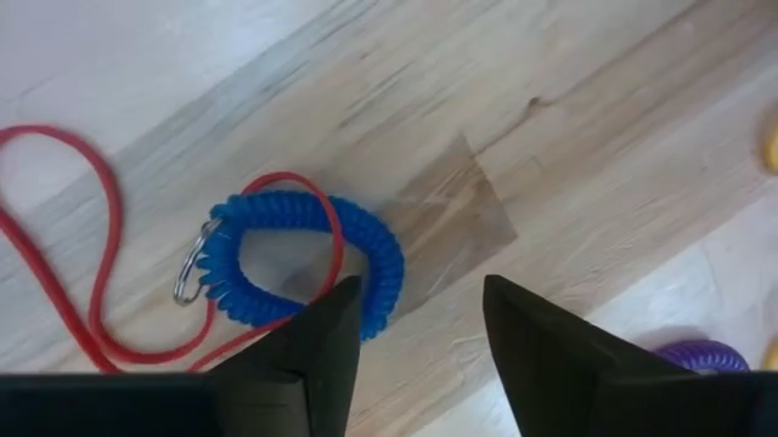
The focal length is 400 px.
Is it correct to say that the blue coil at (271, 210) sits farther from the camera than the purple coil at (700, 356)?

no

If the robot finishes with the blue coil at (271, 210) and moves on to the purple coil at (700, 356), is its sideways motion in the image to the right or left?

right

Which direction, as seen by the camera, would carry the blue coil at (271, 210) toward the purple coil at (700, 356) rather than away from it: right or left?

right

